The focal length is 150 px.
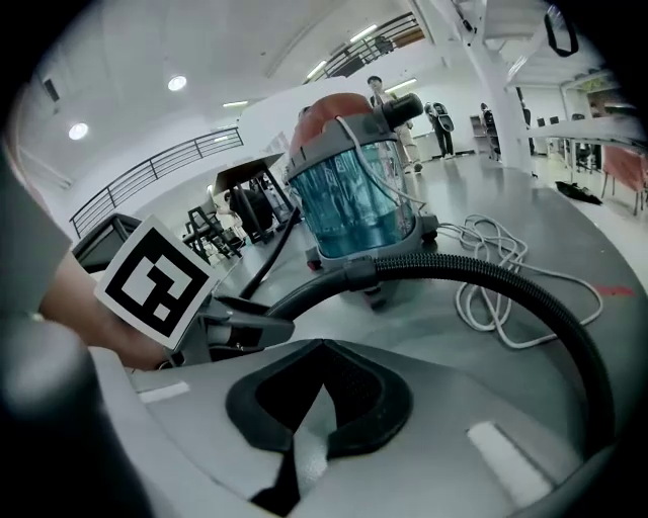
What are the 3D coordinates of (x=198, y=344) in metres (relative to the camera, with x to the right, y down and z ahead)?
(-0.096, 0.064, 0.091)

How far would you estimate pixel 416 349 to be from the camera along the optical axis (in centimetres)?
21.4

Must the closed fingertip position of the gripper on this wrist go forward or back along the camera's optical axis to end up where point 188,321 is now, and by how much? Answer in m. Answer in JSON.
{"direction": "back", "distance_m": 0.019}

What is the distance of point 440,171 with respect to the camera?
1.433 metres

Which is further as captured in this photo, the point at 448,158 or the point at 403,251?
the point at 448,158

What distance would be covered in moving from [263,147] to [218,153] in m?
1.658

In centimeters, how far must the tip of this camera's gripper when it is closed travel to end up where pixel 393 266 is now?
14.2

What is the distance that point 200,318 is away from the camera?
3.84 inches

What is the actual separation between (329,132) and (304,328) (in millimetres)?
434

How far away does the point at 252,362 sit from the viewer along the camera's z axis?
0.064 m

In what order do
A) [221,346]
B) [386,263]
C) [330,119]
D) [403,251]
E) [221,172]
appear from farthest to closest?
1. [221,172]
2. [403,251]
3. [330,119]
4. [386,263]
5. [221,346]

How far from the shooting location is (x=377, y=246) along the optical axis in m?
0.333

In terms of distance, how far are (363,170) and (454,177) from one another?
142.7 cm

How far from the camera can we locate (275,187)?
1.454 metres

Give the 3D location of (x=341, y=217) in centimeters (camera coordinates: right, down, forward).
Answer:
(3.9, -9.9, 32.3)

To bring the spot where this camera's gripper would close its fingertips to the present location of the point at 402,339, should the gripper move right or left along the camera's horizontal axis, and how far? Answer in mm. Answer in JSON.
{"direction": "right", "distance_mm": 149}

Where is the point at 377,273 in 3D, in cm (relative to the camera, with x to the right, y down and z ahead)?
(7.3, 1.5, 20.3)

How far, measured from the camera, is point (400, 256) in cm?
19.8

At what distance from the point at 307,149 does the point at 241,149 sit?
5856 mm

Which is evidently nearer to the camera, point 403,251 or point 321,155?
point 321,155

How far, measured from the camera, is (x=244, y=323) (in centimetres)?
12.8

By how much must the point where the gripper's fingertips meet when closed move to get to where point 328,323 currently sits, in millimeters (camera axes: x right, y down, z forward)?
(19, 92, 244)

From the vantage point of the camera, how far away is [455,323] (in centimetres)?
21.3

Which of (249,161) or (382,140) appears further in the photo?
(249,161)

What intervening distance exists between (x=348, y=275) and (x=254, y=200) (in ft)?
7.515

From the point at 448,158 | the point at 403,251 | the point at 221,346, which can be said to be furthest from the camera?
the point at 448,158

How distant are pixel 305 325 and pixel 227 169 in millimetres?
1329
